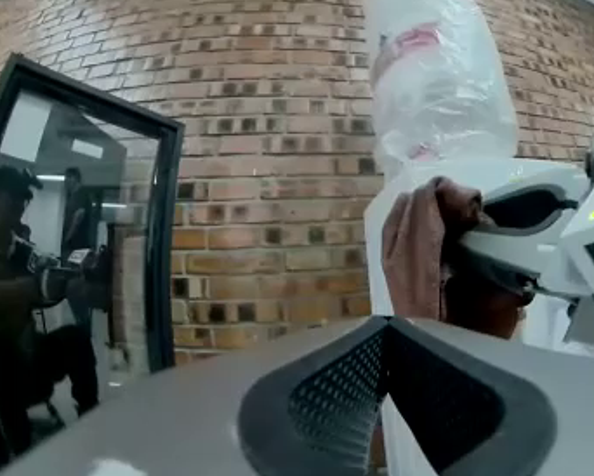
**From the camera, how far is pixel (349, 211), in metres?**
0.656

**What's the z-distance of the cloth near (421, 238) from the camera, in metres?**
0.159

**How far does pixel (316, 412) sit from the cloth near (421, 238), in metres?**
0.123

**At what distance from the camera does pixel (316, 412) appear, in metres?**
0.076

